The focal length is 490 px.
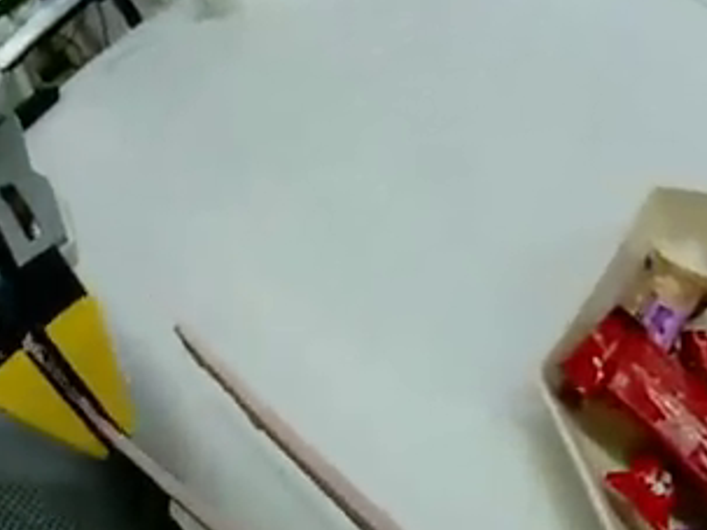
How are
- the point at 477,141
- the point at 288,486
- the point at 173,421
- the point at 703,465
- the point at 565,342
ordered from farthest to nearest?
the point at 477,141
the point at 173,421
the point at 288,486
the point at 565,342
the point at 703,465

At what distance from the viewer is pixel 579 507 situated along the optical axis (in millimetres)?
154

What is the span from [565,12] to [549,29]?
0.041 metres

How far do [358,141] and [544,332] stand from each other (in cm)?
18.1

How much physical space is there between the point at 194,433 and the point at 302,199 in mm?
151

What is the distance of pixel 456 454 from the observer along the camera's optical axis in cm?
18.2

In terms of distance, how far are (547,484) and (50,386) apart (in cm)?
18.0

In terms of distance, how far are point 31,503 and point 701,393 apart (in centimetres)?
29.8

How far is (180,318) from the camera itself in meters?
0.272

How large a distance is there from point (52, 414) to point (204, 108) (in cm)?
35.5

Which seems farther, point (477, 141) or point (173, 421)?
point (477, 141)

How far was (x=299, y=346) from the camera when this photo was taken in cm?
23.5

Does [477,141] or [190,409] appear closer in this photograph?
[190,409]

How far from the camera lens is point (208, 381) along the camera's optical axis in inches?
9.37

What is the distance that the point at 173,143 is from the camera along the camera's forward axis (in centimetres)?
40.3

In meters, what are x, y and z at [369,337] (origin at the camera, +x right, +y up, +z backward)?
(0.008, -0.033, -0.227)

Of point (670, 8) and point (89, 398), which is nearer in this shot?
point (89, 398)

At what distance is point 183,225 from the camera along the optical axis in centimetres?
32.4

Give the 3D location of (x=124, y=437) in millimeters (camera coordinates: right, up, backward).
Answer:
(-74, -53, -140)

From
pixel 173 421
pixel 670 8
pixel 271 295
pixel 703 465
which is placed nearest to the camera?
pixel 703 465

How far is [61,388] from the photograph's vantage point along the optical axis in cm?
14.1

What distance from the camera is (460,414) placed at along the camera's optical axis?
0.192 m

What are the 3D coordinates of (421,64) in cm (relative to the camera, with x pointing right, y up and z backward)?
(5.2, 16.0, -36.5)
